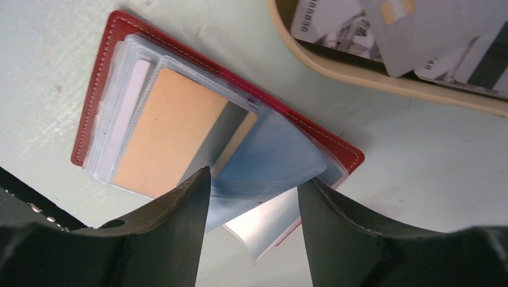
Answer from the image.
(1) If the tan card at 162,131 is the target, which direction of camera turn would worsen the aim, right or left?
Solution: right
(2) To grab the tan card at 162,131, should the gripper head right or left in the camera's view?
Solution: left
